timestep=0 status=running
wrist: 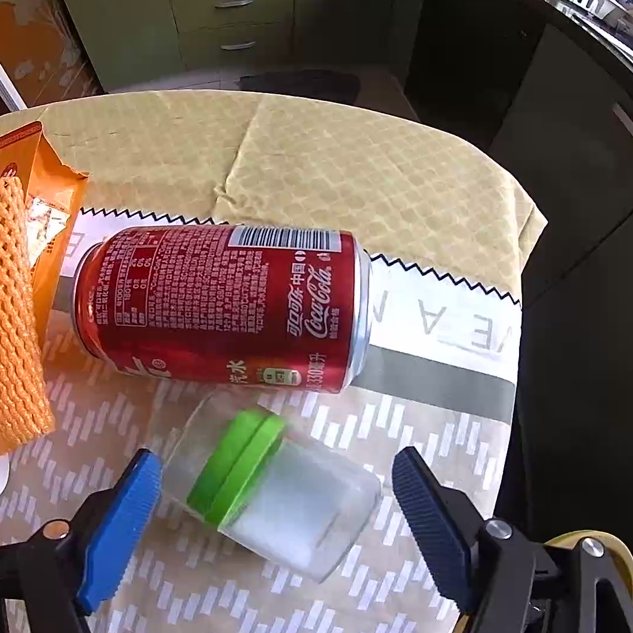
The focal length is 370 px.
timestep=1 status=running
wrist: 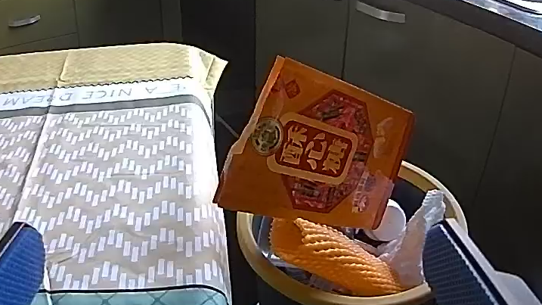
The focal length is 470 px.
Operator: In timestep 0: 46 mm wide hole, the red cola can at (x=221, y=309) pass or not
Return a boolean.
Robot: false
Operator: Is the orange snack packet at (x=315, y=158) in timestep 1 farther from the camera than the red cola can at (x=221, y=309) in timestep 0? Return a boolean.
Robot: true
